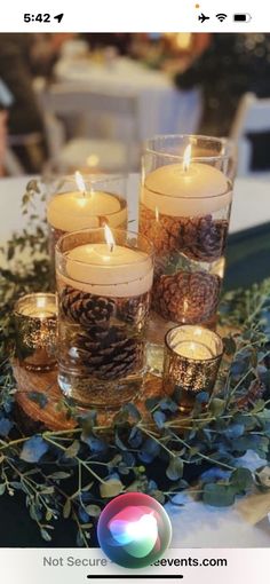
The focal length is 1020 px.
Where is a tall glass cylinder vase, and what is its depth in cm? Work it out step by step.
Location: (185, 225)
Edge pixels: (183, 323), (190, 135)
Size in the image = √((190 − 183)² + (323 − 135)²) = 188 px
True size ≈ 19.1 cm
Distance from the camera = focal length × true size ÷ size in the image = 1020 × 19.1 ÷ 188 = 103.6 cm
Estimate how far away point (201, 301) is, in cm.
104.3
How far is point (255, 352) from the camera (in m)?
1.007
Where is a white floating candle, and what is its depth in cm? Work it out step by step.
Location: (109, 269)
Edge pixels: (66, 265), (152, 275)
Size in the image = √((152 − 66)² + (275 − 265)²) = 87 px
True size ≈ 8.0 cm
Distance from the camera = focal length × true size ÷ size in the image = 1020 × 8.0 ÷ 87 = 93.8 cm
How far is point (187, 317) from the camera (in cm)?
104.4
